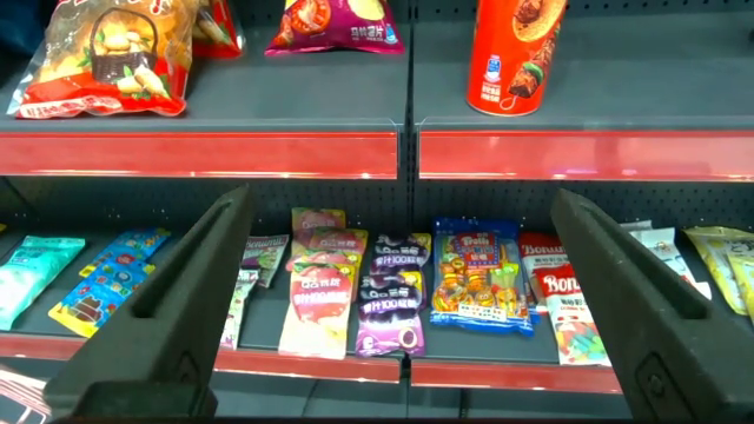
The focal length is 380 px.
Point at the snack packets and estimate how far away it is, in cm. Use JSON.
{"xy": [389, 295], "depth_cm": 67.4}
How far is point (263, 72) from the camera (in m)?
0.429
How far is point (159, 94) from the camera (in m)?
0.354
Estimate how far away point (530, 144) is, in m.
0.304
